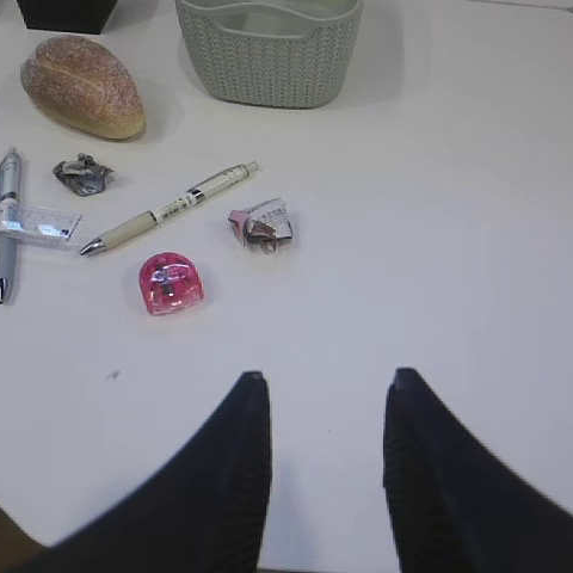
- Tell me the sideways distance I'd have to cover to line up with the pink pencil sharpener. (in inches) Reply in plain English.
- I'd say 3.7 inches left.
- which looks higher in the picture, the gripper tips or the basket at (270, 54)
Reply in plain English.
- In the picture, the basket at (270, 54) appears higher than the gripper tips.
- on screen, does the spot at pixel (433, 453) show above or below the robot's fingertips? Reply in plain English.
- In the image, the spot at pixel (433, 453) is below the robot's fingertips.
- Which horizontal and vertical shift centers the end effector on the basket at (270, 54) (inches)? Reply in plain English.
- Go 1.4 inches left and 1.2 inches up.
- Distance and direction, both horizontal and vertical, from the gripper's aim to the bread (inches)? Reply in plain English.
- Move 6.9 inches left and 0.4 inches up to align with the bread.
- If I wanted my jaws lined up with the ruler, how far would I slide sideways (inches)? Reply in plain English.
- From here, 8.3 inches left.
